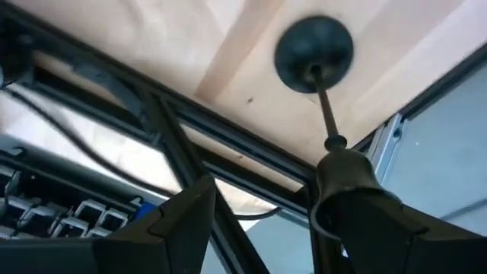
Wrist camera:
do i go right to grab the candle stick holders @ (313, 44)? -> Yes
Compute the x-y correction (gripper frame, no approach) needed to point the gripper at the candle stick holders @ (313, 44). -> The gripper should go 4.9 centimeters to the right and 6.0 centimeters up.
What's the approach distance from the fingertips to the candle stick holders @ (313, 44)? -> Close to 13.5 centimeters.
